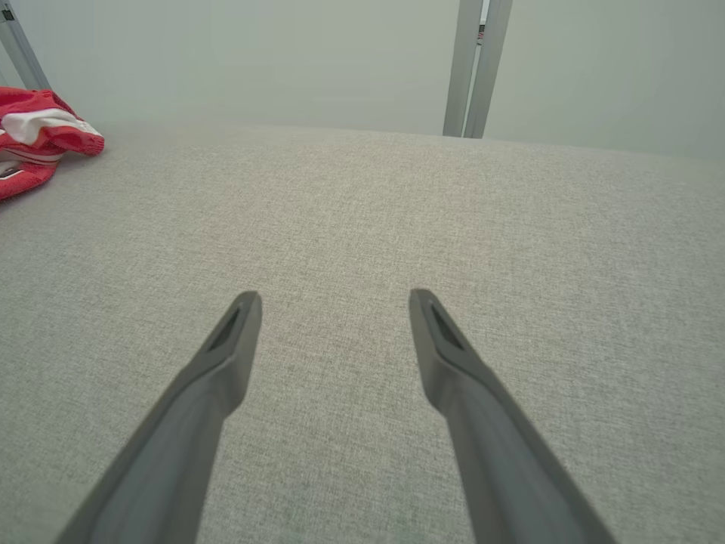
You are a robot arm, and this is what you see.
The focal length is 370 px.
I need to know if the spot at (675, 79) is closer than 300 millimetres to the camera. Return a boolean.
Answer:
False
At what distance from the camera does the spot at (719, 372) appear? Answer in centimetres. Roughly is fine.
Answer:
About 21 centimetres.
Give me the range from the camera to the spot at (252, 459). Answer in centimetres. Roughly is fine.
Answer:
Maybe 18 centimetres.
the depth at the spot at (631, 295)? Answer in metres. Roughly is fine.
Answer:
About 0.25 metres.
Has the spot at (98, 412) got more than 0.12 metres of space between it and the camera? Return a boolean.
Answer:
True
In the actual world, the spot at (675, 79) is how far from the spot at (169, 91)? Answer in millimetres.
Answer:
About 947 millimetres, straight-line.
